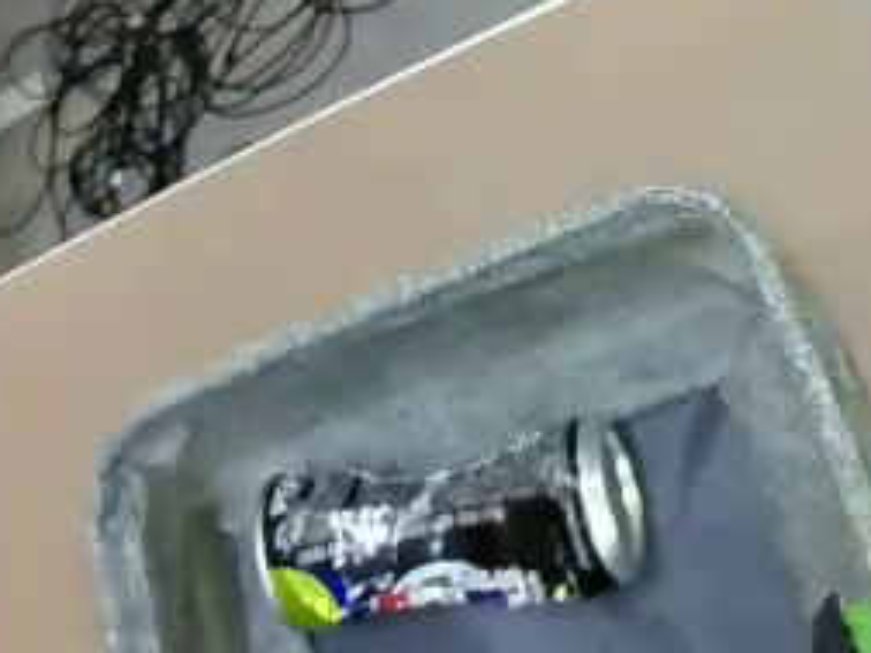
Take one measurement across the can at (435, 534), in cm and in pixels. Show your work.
Physical size: about 12.3 cm
Edges: (259, 566), (640, 498)
Apparent size = sqrt((640 - 259)^2 + (566 - 498)^2) = 387 px
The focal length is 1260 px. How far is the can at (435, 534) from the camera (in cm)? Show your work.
Depth = focal length * physical size / apparent size = 1260 * 12.3 / 387 = 40.0 cm
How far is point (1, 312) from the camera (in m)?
0.533
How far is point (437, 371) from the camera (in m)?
0.407
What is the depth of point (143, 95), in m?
1.720
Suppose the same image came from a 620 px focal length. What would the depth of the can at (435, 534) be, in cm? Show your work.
Depth = focal length * physical size / apparent size = 620 * 12.3 / 387 = 19.7 cm
